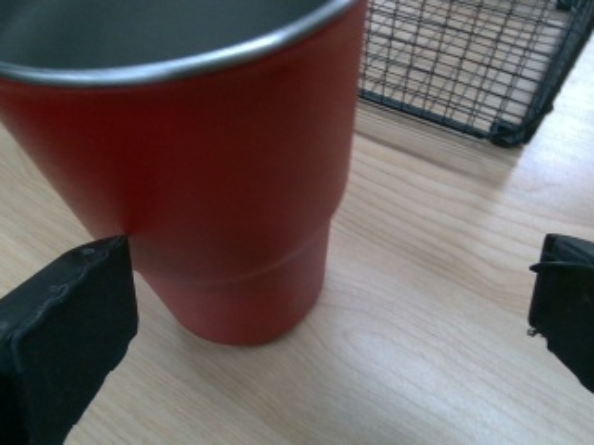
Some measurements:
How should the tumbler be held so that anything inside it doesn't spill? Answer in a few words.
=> Keep it upright
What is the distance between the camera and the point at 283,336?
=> Approximately 17 centimeters.
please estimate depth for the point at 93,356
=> Approximately 7 centimeters.
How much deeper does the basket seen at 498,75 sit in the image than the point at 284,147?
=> Approximately 19 centimeters.
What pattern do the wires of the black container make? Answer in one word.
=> Grid
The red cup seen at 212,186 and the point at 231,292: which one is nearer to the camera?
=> The red cup seen at 212,186.
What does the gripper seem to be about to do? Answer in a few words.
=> Pick up the red cup
